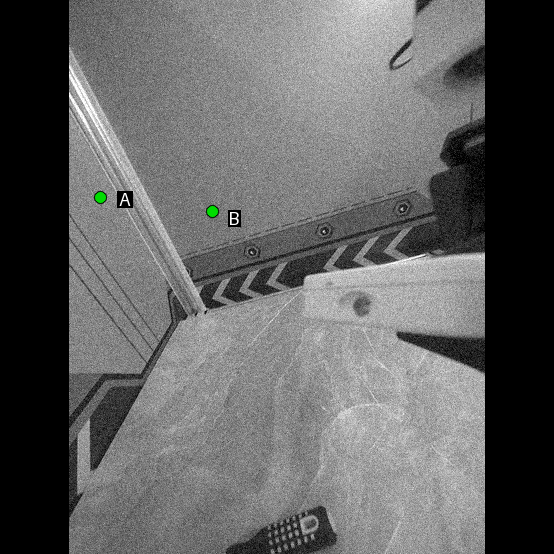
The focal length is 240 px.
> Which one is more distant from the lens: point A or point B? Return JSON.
{"estimate": "point B"}
